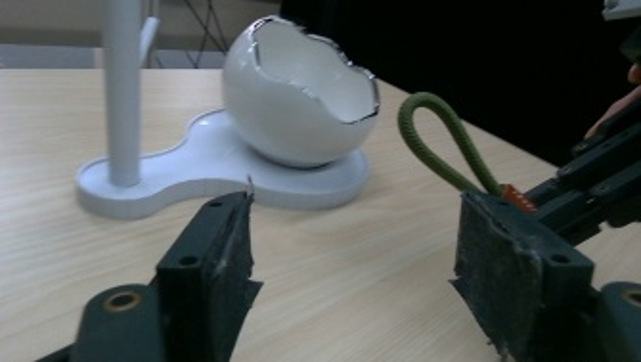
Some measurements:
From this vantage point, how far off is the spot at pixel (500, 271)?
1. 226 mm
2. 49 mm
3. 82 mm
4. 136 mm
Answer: 3
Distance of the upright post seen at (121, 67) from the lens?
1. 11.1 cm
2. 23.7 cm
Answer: 2
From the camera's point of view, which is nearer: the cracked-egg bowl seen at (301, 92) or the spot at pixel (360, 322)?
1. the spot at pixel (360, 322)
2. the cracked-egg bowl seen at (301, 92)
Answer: 1
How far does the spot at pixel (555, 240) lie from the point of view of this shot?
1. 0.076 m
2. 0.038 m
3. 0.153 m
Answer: 1
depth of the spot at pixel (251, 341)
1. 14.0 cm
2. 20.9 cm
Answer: 2
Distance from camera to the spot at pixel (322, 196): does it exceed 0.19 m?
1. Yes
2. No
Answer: 1
